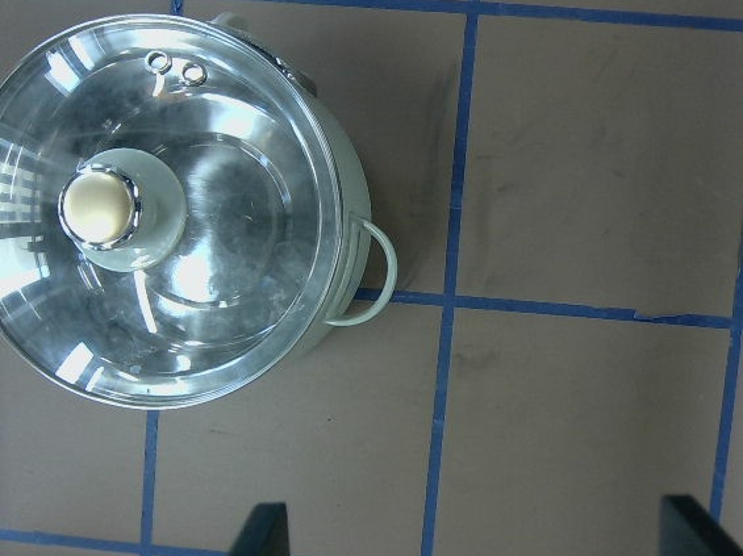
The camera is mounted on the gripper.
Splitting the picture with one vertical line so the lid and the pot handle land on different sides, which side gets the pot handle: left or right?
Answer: right
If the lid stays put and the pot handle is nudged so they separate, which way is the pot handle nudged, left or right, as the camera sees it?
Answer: right
